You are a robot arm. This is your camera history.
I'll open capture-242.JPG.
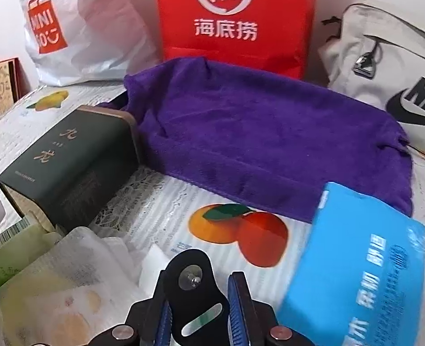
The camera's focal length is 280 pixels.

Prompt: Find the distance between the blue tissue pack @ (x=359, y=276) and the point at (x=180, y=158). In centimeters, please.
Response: 17.7 centimeters

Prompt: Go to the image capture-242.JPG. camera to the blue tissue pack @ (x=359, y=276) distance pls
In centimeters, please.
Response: 13.1 centimeters

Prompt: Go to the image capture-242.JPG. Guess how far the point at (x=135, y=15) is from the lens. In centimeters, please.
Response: 40.2 centimeters

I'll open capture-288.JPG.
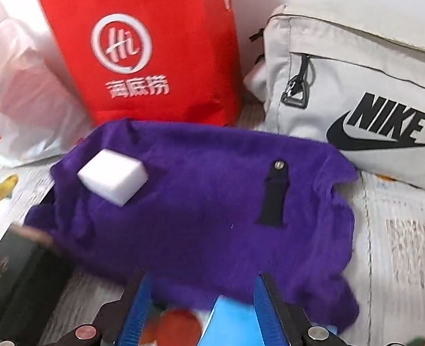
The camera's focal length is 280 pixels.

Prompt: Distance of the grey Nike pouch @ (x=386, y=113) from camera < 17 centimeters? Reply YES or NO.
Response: NO

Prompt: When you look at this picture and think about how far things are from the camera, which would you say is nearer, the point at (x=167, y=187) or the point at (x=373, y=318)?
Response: The point at (x=373, y=318)

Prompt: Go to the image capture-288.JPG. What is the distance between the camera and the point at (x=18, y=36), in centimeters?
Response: 31.7 centimeters

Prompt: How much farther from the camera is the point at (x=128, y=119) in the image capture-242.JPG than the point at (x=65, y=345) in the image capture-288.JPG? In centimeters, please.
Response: 18.4 centimeters

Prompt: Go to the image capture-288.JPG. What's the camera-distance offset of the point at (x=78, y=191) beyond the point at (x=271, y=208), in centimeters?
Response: 4.6 centimeters

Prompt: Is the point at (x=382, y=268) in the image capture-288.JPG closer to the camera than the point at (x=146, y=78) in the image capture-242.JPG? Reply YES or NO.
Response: YES

